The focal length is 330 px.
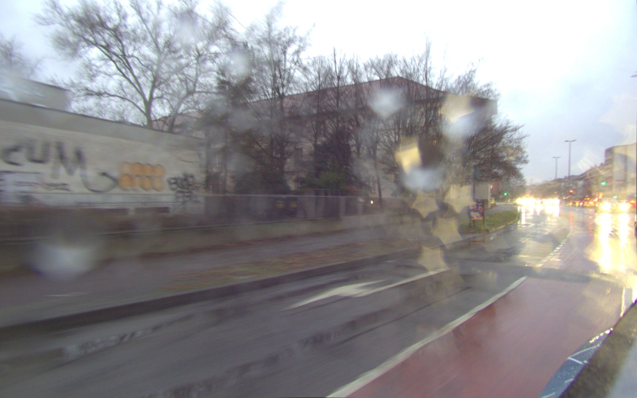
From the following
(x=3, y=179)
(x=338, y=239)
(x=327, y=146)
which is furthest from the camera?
(x=327, y=146)

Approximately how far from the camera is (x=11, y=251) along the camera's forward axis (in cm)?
556

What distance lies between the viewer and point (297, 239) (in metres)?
10.1

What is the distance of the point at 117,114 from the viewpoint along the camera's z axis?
1382 inches

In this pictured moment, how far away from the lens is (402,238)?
11397mm

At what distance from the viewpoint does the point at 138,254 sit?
7058 mm

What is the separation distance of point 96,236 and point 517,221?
24.3m

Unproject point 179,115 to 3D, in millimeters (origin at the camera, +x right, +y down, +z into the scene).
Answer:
(-4402, -2515, 10775)

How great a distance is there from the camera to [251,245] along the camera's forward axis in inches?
349

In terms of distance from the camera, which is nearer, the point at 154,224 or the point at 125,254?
the point at 125,254

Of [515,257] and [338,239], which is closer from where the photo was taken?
[515,257]

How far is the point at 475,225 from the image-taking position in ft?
52.5

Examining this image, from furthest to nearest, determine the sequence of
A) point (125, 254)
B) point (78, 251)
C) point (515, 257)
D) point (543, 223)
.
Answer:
point (543, 223)
point (515, 257)
point (125, 254)
point (78, 251)

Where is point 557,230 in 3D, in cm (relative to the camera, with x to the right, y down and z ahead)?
(1099, 155, 1489)

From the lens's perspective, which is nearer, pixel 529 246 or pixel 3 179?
pixel 529 246

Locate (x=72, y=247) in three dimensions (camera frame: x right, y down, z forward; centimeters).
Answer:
(-455, 95, 620)

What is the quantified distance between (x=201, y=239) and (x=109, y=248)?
2037 millimetres

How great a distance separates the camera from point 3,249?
5.50m

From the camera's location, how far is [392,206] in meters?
16.5

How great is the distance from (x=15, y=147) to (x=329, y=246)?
14675 mm

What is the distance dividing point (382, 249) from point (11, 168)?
52.0 feet

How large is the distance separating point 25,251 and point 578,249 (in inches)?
507

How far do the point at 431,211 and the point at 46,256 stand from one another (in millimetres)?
19159
